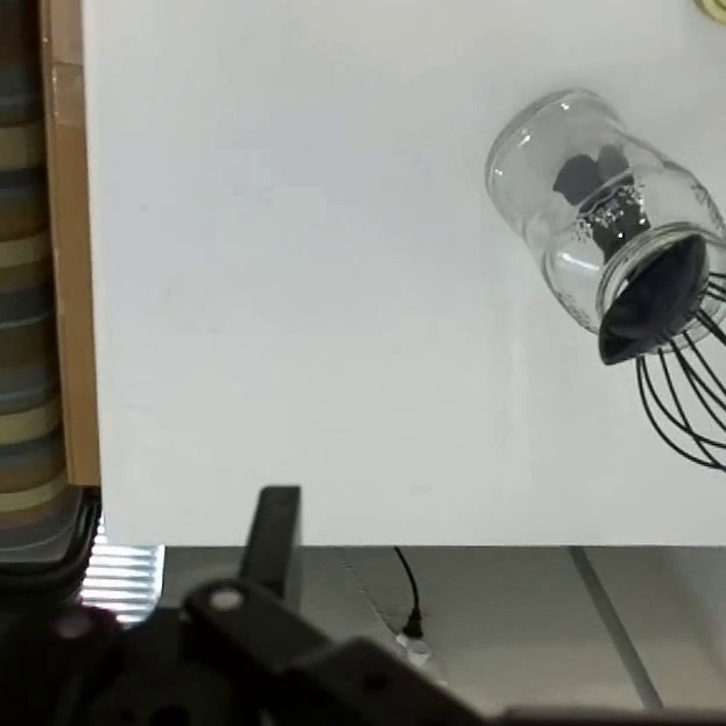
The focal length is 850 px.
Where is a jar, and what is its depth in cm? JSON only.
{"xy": [612, 213], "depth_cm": 38.7}
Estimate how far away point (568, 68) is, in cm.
49.0
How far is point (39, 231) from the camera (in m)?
0.565
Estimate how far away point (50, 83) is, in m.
0.484
